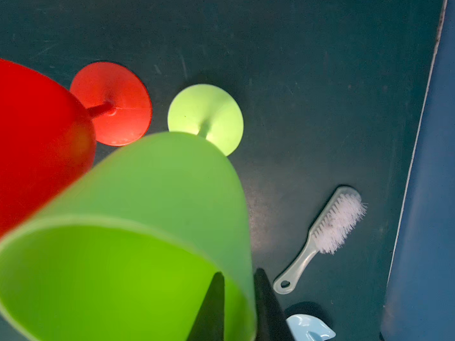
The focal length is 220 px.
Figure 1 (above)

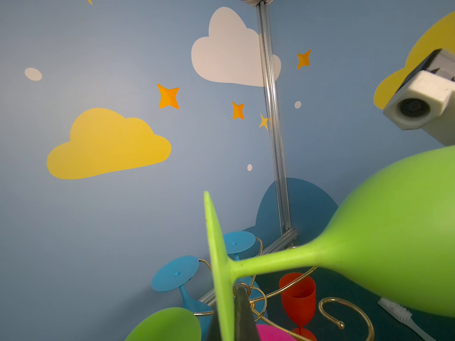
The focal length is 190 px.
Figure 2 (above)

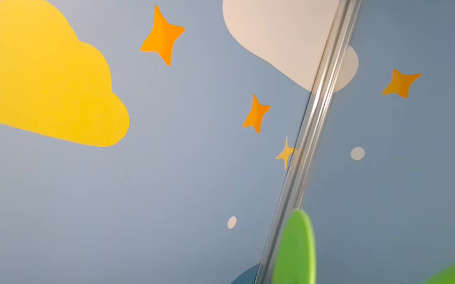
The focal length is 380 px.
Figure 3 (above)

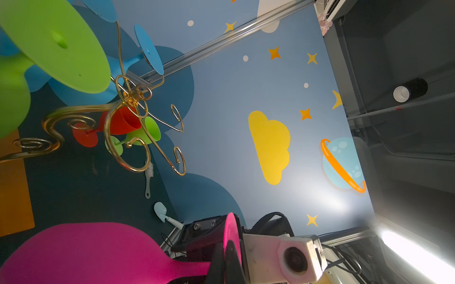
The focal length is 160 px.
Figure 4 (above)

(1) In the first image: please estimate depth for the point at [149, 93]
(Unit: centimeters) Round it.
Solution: Somewhere near 21 cm.
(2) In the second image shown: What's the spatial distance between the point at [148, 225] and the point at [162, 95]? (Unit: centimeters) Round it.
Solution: approx 30 cm
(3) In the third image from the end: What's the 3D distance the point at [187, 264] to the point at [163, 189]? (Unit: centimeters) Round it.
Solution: About 24 cm.
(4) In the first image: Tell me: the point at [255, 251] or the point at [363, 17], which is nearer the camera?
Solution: Looks like the point at [363, 17].
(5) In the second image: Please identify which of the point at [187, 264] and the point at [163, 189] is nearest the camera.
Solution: The point at [187, 264] is in front.
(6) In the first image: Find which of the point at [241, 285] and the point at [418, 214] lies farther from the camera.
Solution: the point at [418, 214]
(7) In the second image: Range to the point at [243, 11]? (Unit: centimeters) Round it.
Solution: Roughly 63 cm.
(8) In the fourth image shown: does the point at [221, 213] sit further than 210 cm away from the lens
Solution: No
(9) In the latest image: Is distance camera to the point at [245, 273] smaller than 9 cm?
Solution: No
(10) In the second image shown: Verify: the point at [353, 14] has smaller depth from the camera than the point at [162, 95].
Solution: No
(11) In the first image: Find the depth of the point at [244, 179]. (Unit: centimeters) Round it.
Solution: About 24 cm.
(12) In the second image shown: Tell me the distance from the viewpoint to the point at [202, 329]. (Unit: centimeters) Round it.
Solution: I'd estimate 25 cm.
